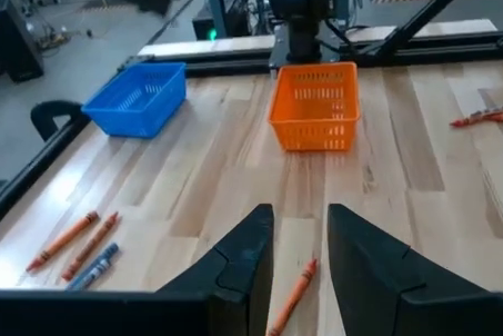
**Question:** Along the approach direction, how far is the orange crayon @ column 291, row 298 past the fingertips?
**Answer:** Approximately 0.159 metres

